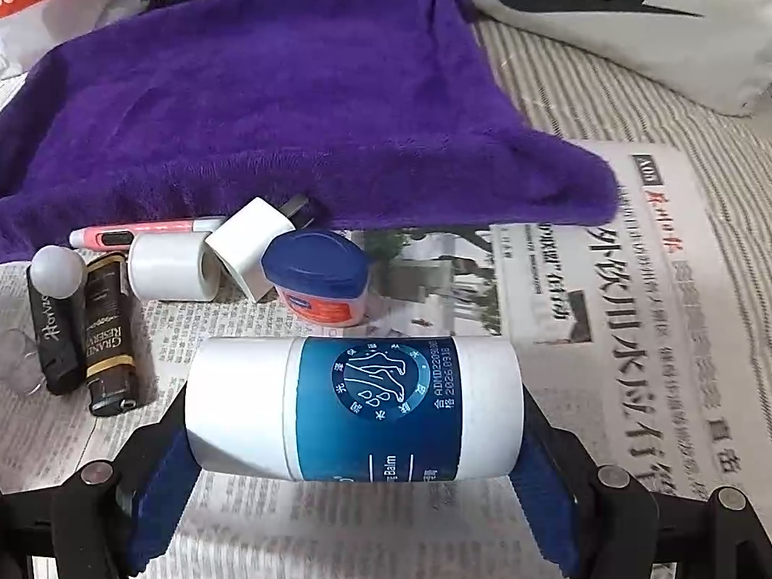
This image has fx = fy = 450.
> what is distance of the blue label @ <377, 407> to the camera
Measure in mm. Spell it out.
eighty-five millimetres
> Does the blue label @ <377, 407> fit in 51 millimetres of space side to side? Write 1 for yes and 0 for no.
1
